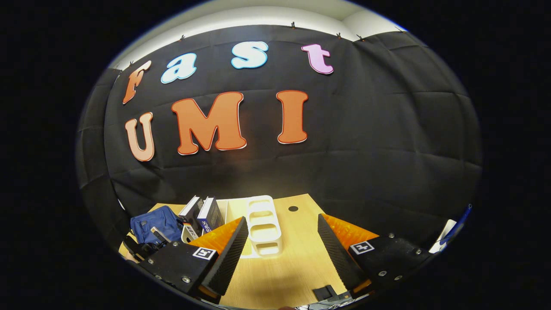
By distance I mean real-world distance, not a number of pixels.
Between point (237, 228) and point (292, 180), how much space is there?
691 millimetres

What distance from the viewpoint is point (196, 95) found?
50.9cm

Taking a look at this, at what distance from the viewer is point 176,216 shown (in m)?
0.48

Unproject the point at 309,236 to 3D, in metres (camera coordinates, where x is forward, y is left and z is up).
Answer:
(0.480, -0.139, -0.370)

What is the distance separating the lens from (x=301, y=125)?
680mm

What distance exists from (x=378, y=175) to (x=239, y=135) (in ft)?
2.81

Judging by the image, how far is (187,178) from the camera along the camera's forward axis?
64.3cm

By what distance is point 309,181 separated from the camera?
818 millimetres

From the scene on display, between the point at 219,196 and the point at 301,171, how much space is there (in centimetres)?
50.6

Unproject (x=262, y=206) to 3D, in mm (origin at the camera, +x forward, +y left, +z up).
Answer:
(496, 52, -207)

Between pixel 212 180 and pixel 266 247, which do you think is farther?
pixel 212 180

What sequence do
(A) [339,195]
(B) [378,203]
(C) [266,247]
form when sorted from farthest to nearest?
(A) [339,195]
(B) [378,203]
(C) [266,247]

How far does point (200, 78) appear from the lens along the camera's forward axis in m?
0.49

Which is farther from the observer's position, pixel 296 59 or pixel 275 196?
pixel 275 196

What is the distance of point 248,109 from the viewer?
59.3 cm

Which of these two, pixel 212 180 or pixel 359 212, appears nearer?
pixel 212 180

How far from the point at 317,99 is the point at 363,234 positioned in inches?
28.45

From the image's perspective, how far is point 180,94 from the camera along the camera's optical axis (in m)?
0.48

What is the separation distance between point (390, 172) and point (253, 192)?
0.84 metres

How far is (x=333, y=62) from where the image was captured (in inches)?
23.42

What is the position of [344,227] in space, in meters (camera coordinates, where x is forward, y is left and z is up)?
(0.104, -0.064, -0.074)

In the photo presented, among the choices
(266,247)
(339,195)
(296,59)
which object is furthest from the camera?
(339,195)

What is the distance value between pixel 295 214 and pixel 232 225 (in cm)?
59.9
